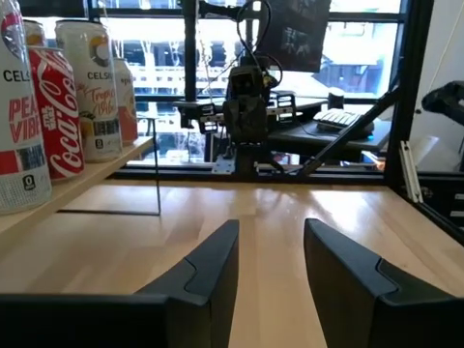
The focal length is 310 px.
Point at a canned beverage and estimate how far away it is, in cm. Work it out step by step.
Location: (51, 69)
Edges: (47, 47), (70, 178)
Size in the image = sqrt((70 - 47)^2 + (178 - 47)^2) = 133 px
Physical size ≈ 11.7 cm
Depth = focal length * physical size / size in the image = 310 * 11.7 / 133 = 27.3 cm
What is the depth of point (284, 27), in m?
1.121
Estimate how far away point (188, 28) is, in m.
1.160
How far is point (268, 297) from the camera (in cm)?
36.7
